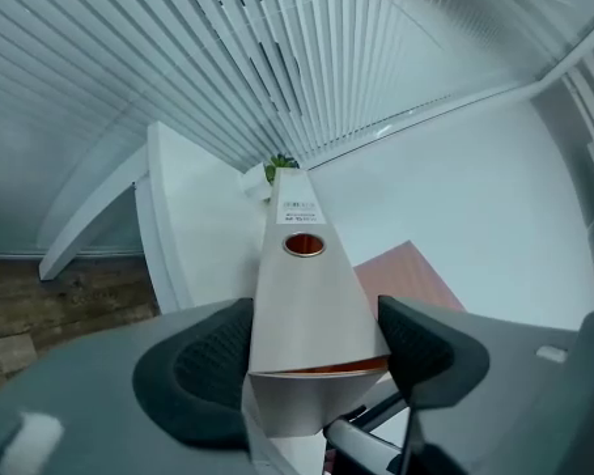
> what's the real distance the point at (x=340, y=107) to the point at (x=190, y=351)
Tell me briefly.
Approximately 0.552 metres.
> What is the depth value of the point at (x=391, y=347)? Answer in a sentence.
It's about 0.080 metres away.
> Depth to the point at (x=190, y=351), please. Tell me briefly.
Approximately 0.056 metres.
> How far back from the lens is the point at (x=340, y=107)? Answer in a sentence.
The point at (x=340, y=107) sits about 0.436 metres away.
